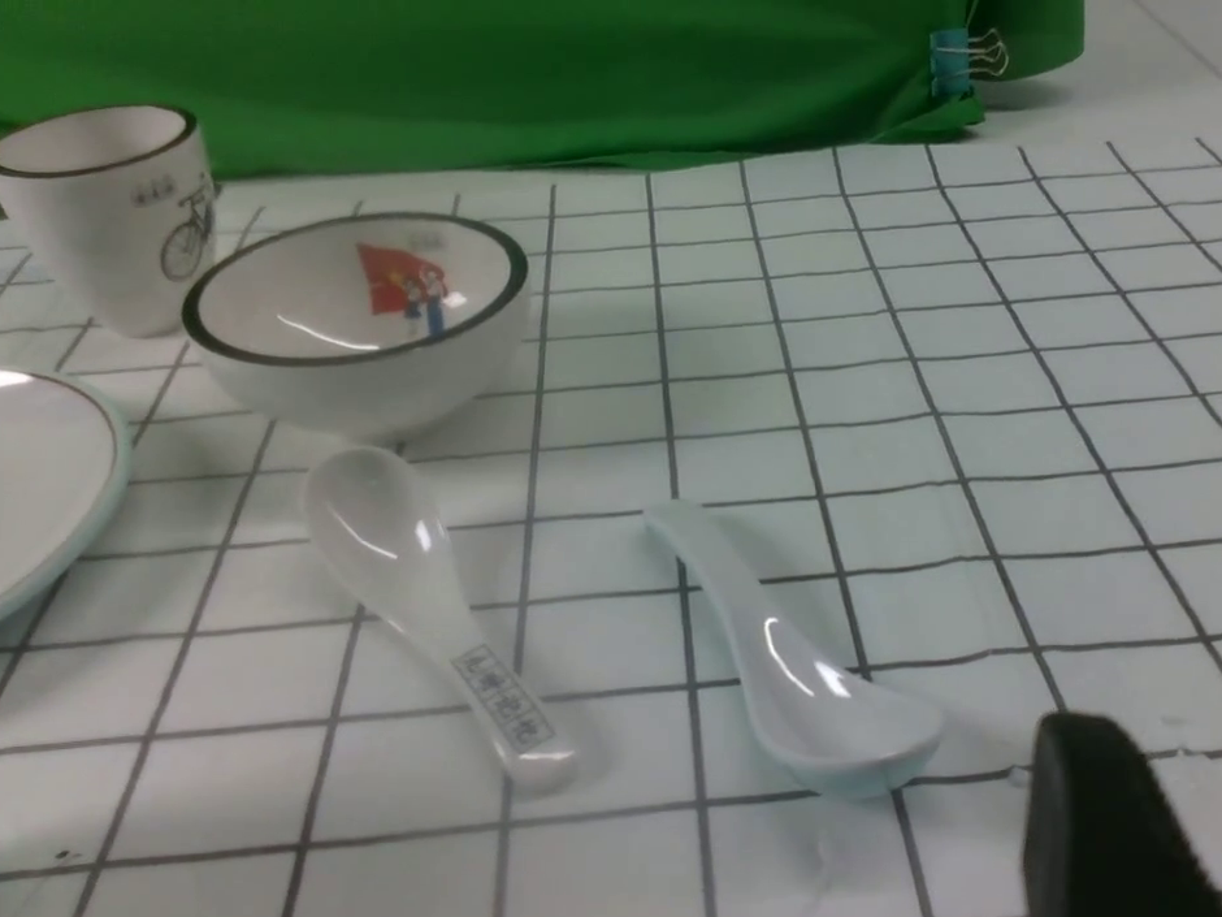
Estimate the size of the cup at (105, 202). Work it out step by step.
Real span ≈ 9.3 cm
Endpoints: (80, 111), (144, 336)
Span in the image = √((144 - 80)² + (336 - 111)²) = 234 px
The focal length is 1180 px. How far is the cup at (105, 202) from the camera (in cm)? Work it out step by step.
Distance = focal length × real span / span in the image = 1180 × 9.3 / 234 = 46.9 cm
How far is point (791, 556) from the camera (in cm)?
36.7
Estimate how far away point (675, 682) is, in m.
0.324
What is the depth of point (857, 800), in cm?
29.1
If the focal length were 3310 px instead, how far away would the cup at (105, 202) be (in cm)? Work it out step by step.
Distance = focal length × real span / span in the image = 3310 × 9.3 / 234 = 131.6 cm
